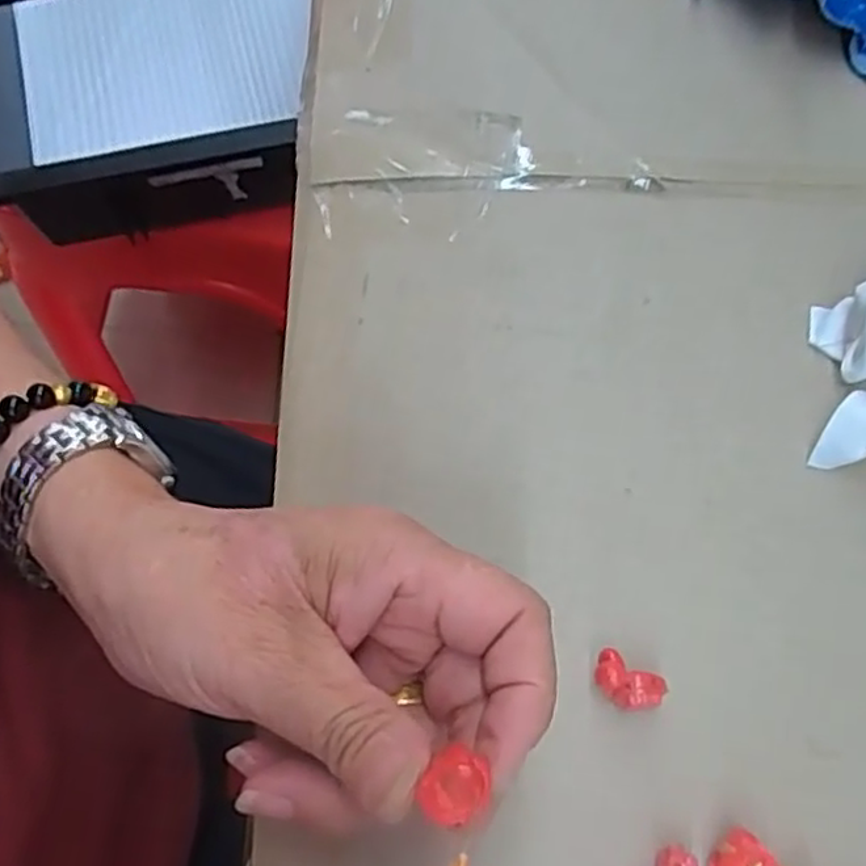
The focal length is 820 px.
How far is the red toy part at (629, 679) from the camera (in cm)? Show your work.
Edge pixels: (594, 663), (662, 703)
Real size ≈ 2.4 cm
Apparent size = sqrt((662 - 594)^2 + (703 - 663)^2) = 79 px
Depth = focal length * real size / apparent size = 820 * 2.4 / 79 = 24.9 cm
